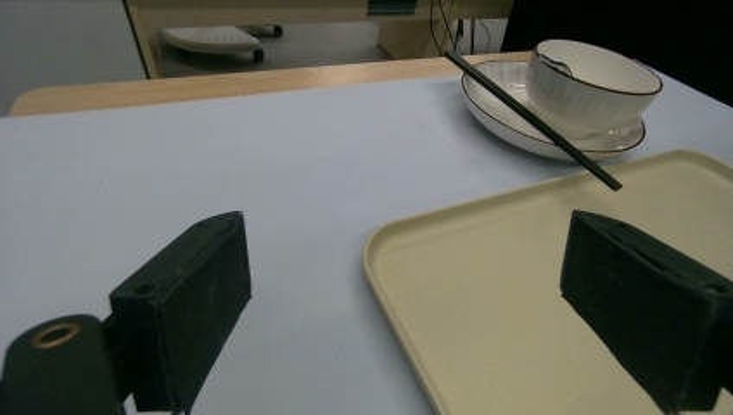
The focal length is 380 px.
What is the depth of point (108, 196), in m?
0.257
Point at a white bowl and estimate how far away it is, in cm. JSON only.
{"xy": [592, 89], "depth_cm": 30.9}
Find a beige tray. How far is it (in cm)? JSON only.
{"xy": [507, 355], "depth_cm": 20.3}
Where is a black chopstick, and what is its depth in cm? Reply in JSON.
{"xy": [533, 121], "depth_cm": 32.7}
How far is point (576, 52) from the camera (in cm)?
38.6
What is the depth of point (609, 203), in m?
0.310
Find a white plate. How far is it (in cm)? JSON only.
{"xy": [512, 71], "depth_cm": 43.7}
